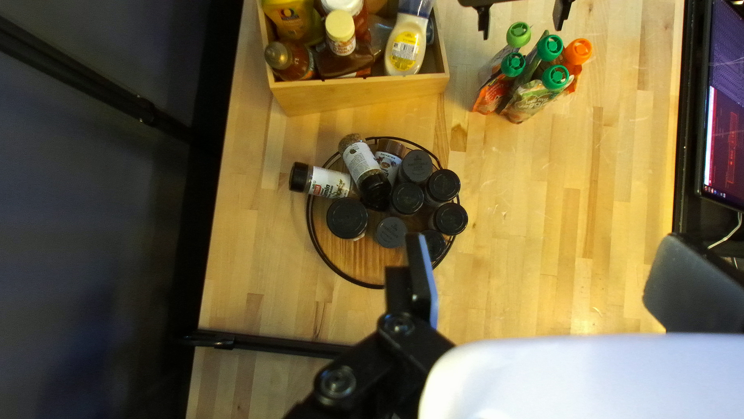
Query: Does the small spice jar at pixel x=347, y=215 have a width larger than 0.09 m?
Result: Nope
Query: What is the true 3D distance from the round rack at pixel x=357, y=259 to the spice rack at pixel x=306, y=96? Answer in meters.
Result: 0.268 m
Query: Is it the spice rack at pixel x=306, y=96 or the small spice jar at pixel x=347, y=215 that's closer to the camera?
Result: The small spice jar
